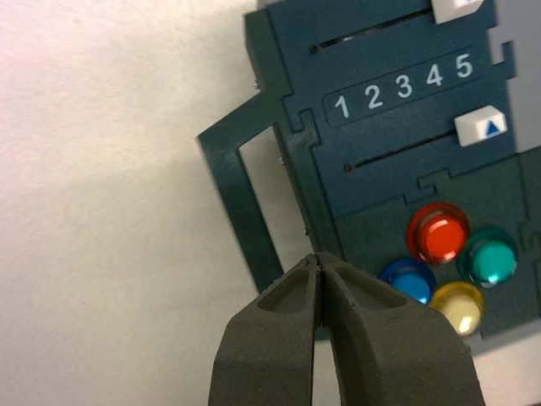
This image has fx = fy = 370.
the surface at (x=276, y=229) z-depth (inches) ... 10.5
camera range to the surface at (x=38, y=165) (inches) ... 9.7
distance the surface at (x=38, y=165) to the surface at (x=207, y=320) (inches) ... 6.2
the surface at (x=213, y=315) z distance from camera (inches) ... 11.0
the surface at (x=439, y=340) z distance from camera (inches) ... 2.8
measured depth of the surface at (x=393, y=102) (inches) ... 6.6
